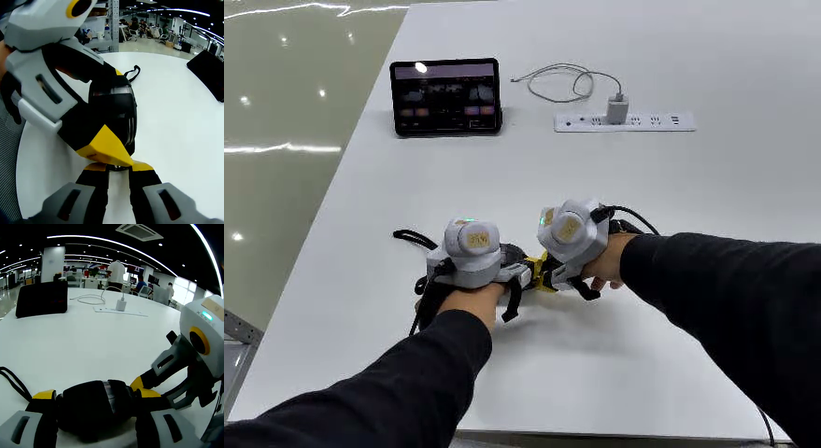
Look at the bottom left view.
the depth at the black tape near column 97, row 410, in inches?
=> 2.2 in
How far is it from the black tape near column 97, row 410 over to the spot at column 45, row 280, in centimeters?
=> 574.3 cm
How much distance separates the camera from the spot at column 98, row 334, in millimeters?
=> 280 mm
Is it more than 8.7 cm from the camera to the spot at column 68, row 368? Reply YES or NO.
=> YES
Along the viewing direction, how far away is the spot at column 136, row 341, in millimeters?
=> 292 mm
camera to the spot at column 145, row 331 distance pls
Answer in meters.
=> 0.366 m
